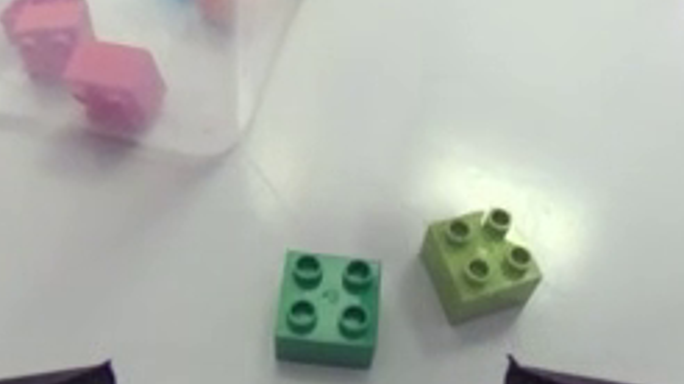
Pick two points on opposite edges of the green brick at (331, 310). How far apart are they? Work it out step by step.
Actual size ≈ 3.0 cm
Endpoints: (278, 305), (375, 315)
Size in pixels = √((375 − 278)² + (315 − 305)²) = 98 px
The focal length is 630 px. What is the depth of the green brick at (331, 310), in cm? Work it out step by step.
Distance from the camera = focal length × actual size / size in pixels = 630 × 3.0 / 98 = 19.3 cm
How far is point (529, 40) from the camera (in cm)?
30.2
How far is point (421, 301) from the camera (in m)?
0.22
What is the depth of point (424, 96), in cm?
27.6
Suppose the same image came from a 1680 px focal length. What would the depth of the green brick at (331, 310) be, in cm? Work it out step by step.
Distance from the camera = focal length × actual size / size in pixels = 1680 × 3.0 / 98 = 51.4 cm
